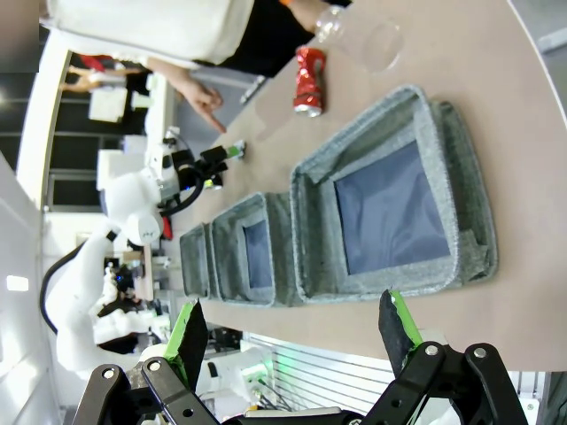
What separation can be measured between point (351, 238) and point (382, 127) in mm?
184

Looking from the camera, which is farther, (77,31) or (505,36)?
(77,31)

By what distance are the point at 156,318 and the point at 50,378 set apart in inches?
152.25

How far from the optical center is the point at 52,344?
4.299 m

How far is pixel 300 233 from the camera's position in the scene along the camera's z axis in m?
0.511

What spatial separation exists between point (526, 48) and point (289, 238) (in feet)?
1.617

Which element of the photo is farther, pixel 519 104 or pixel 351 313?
pixel 351 313

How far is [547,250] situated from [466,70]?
0.232 metres

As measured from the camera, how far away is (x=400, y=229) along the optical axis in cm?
41.7

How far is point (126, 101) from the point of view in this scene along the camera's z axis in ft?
17.200

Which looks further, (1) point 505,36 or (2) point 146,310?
(2) point 146,310

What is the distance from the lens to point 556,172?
0.239 m

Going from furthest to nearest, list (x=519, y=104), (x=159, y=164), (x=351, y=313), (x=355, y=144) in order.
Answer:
(x=159, y=164) → (x=351, y=313) → (x=355, y=144) → (x=519, y=104)

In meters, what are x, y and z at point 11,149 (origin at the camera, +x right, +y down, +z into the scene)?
(-4.924, -1.296, 4.296)

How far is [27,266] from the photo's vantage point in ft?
12.380

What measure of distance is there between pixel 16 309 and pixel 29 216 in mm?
1694

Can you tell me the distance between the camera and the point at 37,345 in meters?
3.654

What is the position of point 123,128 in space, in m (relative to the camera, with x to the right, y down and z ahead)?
(-3.290, -1.898, 5.991)

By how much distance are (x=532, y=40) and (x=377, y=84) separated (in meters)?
0.251

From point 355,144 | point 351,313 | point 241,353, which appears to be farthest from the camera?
point 241,353

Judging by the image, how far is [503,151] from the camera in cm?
29.4

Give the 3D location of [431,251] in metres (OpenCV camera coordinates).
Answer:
(0.186, 0.039, 0.373)

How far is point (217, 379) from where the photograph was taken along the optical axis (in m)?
0.948
